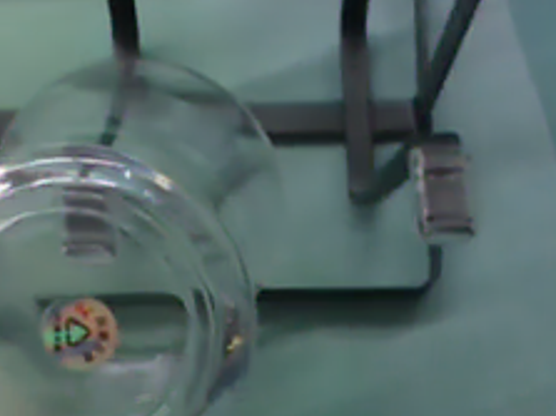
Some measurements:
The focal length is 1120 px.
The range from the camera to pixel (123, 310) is 22.1 cm.
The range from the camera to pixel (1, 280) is 21.8 cm.
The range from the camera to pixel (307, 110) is 37.7 cm.
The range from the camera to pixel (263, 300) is 36.3 cm.
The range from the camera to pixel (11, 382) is 22.1 cm.
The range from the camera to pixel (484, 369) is 35.9 cm.
